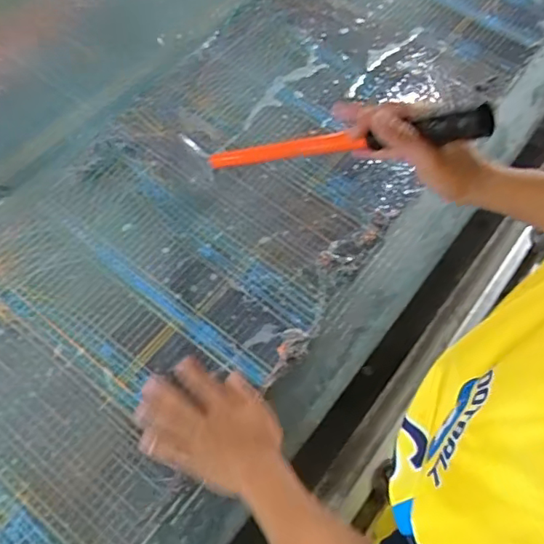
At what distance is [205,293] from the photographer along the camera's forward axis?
725 millimetres

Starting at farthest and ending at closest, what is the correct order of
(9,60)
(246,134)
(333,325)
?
(9,60), (246,134), (333,325)

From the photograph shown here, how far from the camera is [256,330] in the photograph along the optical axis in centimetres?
70.2

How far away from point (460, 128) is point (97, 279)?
0.494 m

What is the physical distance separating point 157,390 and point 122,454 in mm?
80

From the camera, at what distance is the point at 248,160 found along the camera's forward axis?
676 millimetres

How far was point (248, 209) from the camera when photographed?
30.81 inches

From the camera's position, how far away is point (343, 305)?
719 mm

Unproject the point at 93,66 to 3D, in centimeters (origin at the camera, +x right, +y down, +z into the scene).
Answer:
(-31.3, -36.0, 96.6)

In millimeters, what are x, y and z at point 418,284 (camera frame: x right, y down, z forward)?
(196, 16, 741)

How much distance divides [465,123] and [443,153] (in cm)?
4.4

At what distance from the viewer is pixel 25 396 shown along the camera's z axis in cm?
65.6

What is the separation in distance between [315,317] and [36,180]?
0.452m

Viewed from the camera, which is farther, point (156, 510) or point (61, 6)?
point (61, 6)

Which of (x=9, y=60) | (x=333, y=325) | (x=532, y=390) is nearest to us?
(x=532, y=390)

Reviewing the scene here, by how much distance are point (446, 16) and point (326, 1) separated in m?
0.213

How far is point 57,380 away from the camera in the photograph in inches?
26.14

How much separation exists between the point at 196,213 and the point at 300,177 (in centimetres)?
16.2

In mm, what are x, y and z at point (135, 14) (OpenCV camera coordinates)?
(-244, -460, 984)

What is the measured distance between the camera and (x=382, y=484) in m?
0.589

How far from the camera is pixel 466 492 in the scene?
0.255 meters

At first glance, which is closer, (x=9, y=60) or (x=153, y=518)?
(x=153, y=518)

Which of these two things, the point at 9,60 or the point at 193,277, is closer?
the point at 193,277
